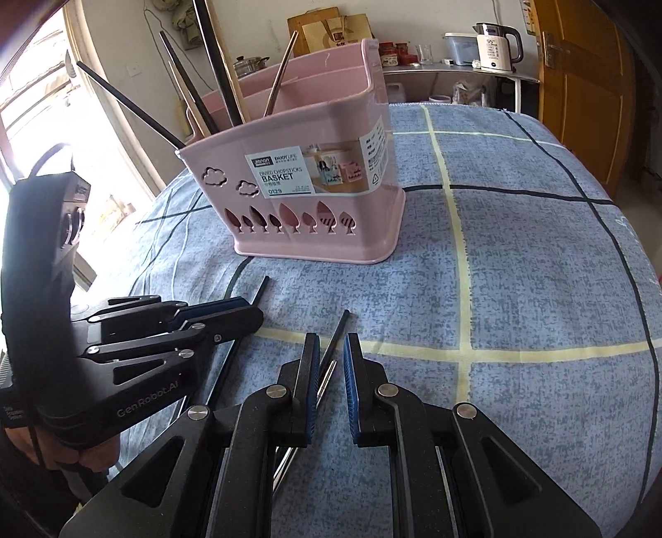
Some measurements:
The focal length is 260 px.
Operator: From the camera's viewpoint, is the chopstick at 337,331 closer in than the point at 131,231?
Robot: yes
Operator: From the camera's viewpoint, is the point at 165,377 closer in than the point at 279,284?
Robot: yes
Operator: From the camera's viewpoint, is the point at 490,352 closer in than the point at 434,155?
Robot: yes
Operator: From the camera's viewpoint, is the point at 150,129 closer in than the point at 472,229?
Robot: no
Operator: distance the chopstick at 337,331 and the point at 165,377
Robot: 9.7 cm
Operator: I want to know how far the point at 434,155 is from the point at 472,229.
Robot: 13.1 cm
